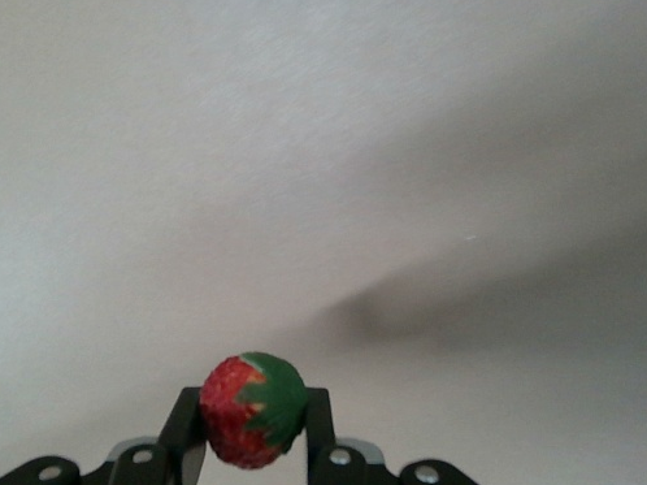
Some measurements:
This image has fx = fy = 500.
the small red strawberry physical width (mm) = 28
